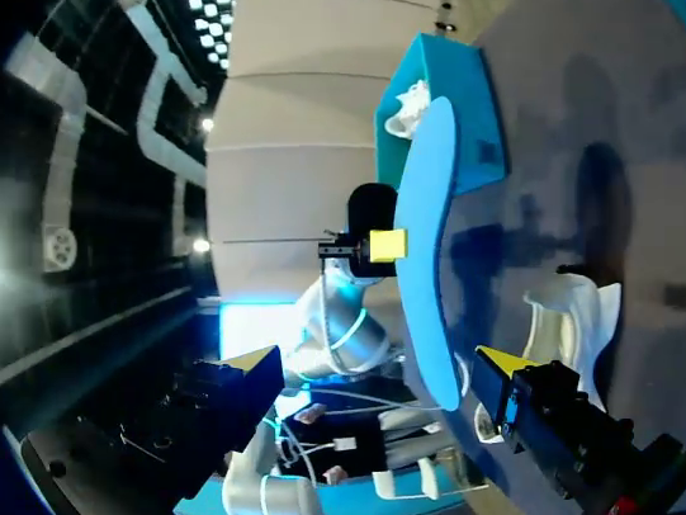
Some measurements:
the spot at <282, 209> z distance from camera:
1.87 metres
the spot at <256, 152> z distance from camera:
1.71 metres
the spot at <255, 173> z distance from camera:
1.76 metres
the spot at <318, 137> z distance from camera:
1.74 metres
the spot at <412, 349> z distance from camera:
0.88 metres
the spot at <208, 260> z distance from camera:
4.94 metres
